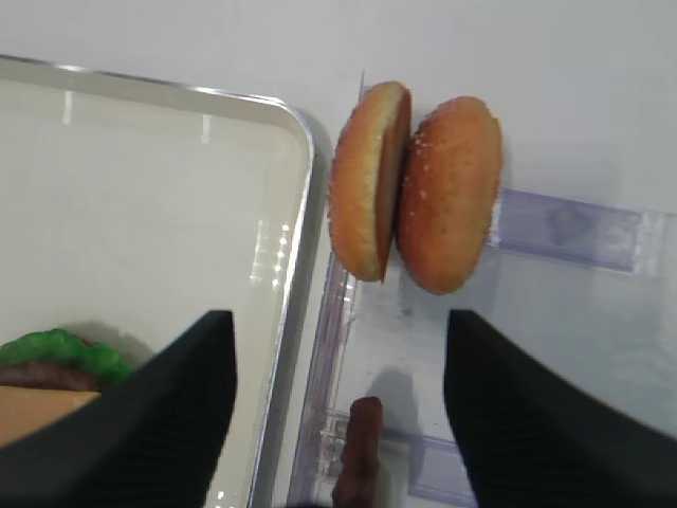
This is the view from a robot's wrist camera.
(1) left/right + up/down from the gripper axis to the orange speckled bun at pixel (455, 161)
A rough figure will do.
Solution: Right by 46 millimeters, then up by 21 millimeters
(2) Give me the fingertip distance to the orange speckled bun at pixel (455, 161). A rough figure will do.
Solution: Approx. 110 millimeters
